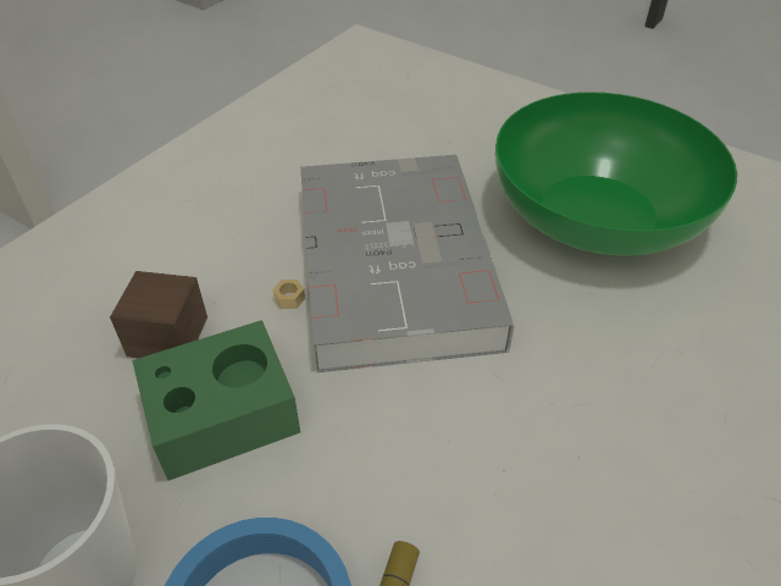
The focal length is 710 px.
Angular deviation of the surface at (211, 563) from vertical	0 deg
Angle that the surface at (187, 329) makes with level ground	90 deg
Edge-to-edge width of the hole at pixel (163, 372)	9 millimetres
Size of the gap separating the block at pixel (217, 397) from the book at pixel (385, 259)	24 millimetres
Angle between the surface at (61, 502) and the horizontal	82 deg
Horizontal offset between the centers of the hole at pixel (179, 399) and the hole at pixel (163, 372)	24 millimetres
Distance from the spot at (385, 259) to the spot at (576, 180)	203 millimetres
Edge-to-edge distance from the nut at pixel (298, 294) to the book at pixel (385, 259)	4 millimetres
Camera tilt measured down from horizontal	46 deg
